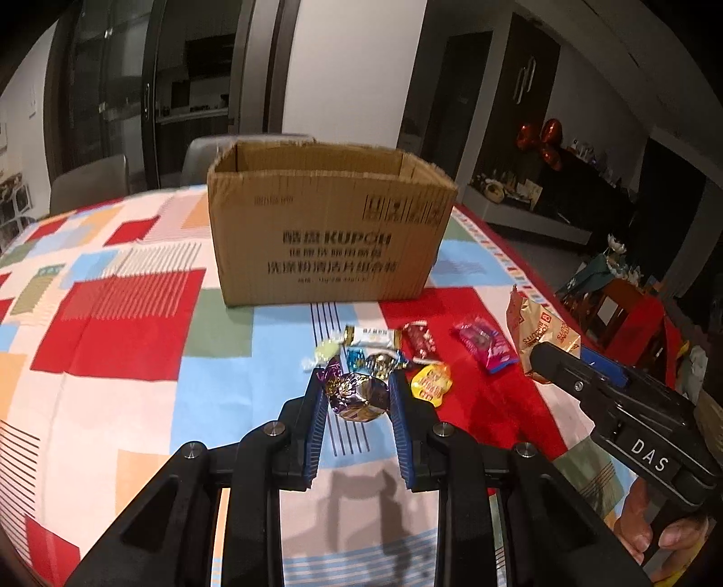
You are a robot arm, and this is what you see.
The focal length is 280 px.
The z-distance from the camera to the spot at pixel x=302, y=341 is 268 millimetres.
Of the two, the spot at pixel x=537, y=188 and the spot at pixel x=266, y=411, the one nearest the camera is the spot at pixel x=266, y=411.
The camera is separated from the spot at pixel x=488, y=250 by 492 millimetres.
